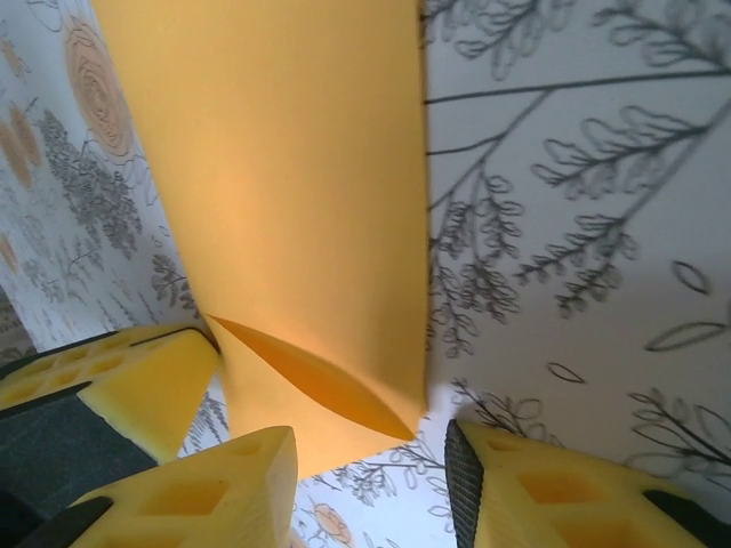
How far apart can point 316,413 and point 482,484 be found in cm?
6.0

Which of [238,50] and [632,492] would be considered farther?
[238,50]

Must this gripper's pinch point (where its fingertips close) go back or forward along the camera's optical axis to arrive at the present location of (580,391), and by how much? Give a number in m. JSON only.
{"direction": "back", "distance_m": 0.024}

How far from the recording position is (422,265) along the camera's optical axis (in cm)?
8.0

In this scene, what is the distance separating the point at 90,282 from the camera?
239 mm

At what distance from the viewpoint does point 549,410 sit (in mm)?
75

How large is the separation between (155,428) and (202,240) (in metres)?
0.06

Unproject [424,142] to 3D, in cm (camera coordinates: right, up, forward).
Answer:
(0.9, 2.1, 7.0)

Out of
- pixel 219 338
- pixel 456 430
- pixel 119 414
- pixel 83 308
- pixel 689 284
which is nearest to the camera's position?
pixel 689 284

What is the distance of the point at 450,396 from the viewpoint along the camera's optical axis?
0.09m

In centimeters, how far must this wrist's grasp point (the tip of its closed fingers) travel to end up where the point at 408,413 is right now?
1.0

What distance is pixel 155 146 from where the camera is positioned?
0.12m

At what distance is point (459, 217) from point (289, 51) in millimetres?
42

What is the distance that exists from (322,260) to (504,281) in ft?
0.13

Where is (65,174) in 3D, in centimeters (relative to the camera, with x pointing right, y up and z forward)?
(-13.4, 4.4, 19.5)

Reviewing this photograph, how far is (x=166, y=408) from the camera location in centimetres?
13.6

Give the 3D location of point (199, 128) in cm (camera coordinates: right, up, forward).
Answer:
(-4.0, 3.4, 10.4)

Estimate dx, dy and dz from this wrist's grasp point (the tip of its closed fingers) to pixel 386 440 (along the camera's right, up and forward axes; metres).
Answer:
(0.003, -0.004, 0.013)

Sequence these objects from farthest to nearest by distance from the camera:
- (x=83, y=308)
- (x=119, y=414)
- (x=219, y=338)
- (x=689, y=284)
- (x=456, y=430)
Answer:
(x=83, y=308), (x=219, y=338), (x=119, y=414), (x=456, y=430), (x=689, y=284)

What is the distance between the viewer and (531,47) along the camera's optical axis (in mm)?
55

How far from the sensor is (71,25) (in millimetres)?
134

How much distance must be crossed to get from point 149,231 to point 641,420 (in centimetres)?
15.4

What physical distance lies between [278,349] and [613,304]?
0.09 meters

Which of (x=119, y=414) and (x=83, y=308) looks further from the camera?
(x=83, y=308)

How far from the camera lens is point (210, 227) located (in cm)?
11.9

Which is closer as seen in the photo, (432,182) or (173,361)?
(432,182)

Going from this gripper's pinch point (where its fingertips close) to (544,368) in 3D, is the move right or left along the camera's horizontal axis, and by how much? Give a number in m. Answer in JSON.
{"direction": "right", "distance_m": 0.027}
